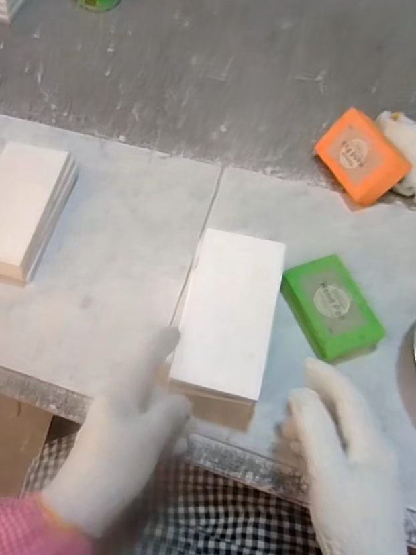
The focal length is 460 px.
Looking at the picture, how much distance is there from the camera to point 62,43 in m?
0.659

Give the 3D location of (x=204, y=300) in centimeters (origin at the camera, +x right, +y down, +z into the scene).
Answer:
(-0.5, 2.1, 41.8)

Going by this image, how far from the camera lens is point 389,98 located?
64.8cm

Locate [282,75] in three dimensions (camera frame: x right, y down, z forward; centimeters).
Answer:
(9.6, -27.3, 65.2)

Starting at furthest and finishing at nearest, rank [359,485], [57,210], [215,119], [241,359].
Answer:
[215,119] > [57,210] > [241,359] > [359,485]

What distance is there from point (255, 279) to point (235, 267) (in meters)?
0.022

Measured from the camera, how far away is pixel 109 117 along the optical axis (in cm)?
60.1

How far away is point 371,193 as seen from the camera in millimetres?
537

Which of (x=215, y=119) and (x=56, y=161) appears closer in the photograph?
(x=56, y=161)

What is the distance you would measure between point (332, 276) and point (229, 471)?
0.696ft

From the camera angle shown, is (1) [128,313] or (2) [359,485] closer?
(2) [359,485]

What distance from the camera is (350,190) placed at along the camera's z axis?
54.1 centimetres

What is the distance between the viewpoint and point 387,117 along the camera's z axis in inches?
23.01

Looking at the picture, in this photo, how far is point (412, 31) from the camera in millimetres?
708

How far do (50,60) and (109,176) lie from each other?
0.240 m

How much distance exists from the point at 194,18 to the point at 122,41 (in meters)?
0.116

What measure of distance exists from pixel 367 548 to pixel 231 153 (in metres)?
0.437

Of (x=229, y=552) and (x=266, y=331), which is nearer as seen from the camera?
(x=266, y=331)

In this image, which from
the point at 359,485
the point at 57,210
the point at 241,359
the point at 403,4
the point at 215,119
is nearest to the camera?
the point at 359,485

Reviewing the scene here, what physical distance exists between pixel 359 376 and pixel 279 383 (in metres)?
0.074

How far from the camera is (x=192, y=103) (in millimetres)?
617

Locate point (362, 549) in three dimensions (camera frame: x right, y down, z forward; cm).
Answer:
(9.4, 17.0, 30.4)

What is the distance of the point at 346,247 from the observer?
0.528 meters
